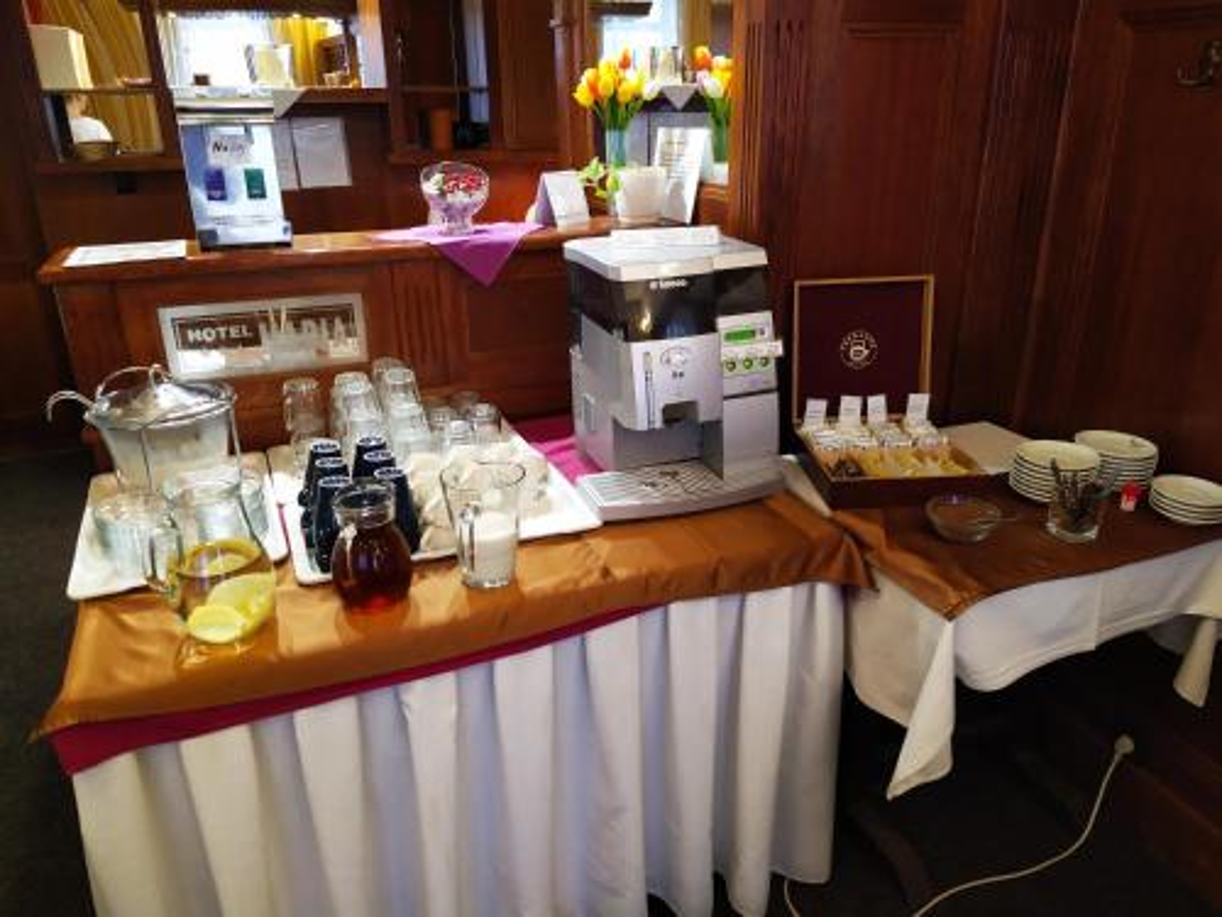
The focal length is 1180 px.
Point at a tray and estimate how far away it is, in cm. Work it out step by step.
Position in the image: (531, 526)
Edges: (284, 519), (597, 517)
Size in pixels = √((597 − 284)² + (519 − 517)²) = 313 px
Physical size ≈ 49.6 cm
Distance from the camera = focal length × physical size ÷ size in pixels = 1180 × 49.6 ÷ 313 = 187.0 cm
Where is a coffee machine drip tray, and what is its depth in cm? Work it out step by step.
Position in the image: (673, 490)
Edges: (582, 495), (780, 480)
Size in pixels = √((780 − 582)² + (495 − 480)²) = 199 px
Physical size ≈ 32.1 cm
Distance from the camera = focal length × physical size ÷ size in pixels = 1180 × 32.1 ÷ 199 = 190.3 cm
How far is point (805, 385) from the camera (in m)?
2.15
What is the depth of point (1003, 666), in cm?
175.0
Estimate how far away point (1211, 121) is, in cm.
188.5
